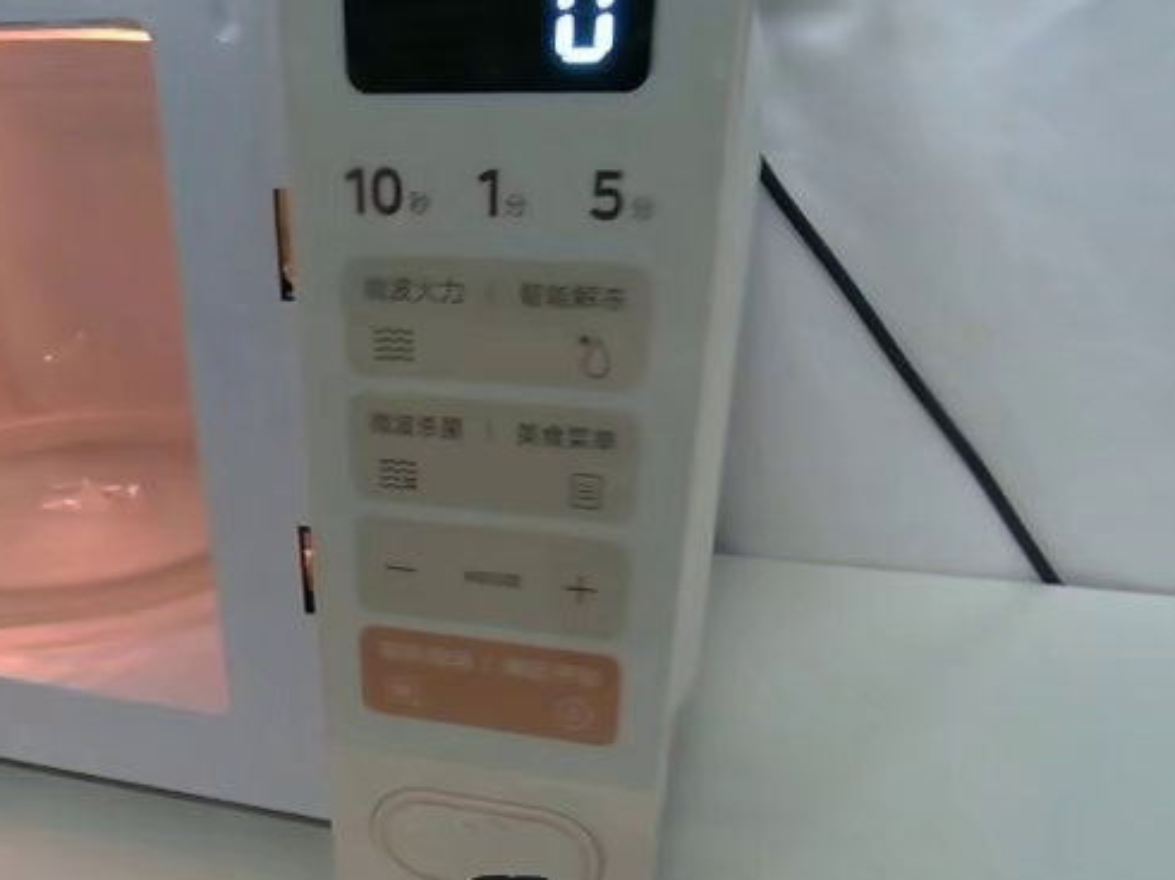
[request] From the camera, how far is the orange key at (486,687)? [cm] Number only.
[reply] 21
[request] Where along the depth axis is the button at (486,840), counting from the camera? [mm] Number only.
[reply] 232
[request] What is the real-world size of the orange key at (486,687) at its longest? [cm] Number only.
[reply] 6
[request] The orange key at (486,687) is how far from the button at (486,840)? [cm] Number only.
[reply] 4
